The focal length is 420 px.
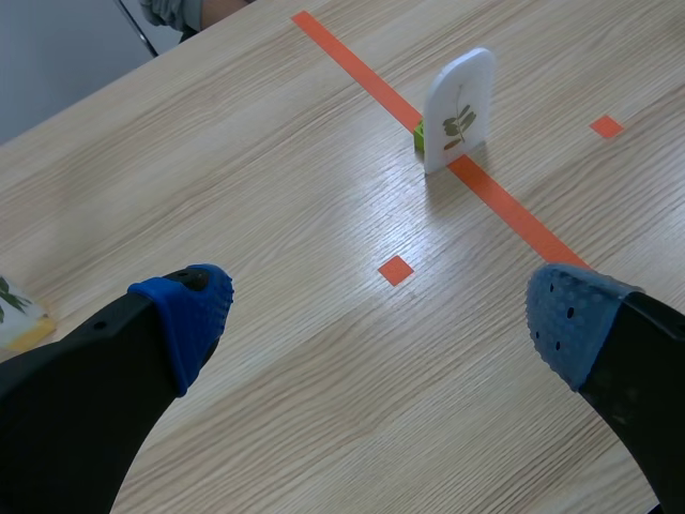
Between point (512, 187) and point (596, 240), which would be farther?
point (512, 187)

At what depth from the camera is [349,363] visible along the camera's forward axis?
302 mm

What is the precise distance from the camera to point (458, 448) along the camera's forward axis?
267 mm

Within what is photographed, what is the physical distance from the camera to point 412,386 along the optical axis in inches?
11.35

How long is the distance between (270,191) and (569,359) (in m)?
0.322

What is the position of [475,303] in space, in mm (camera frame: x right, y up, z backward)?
(93, -28, -304)

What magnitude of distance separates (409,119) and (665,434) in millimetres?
352

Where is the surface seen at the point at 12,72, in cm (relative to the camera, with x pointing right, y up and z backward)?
(-61.5, 35.6, -76.6)

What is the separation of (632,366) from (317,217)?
297 mm

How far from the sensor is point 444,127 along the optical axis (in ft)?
1.029

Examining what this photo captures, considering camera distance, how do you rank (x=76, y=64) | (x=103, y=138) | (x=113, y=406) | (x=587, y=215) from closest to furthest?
(x=113, y=406), (x=587, y=215), (x=103, y=138), (x=76, y=64)

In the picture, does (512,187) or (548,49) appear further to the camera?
(548,49)

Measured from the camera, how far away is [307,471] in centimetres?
27.8

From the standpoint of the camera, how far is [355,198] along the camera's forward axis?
0.361 m

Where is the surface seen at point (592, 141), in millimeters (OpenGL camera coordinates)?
(203, 102, -343)

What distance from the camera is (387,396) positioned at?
28.8cm

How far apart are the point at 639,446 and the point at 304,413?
0.239 m

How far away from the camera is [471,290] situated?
0.308 metres

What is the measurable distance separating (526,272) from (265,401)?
21.1cm

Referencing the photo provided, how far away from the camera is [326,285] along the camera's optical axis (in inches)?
13.06

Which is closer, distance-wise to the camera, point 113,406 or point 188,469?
point 113,406

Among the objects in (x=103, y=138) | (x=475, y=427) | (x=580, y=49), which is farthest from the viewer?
(x=103, y=138)

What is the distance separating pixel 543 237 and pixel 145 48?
0.919 meters
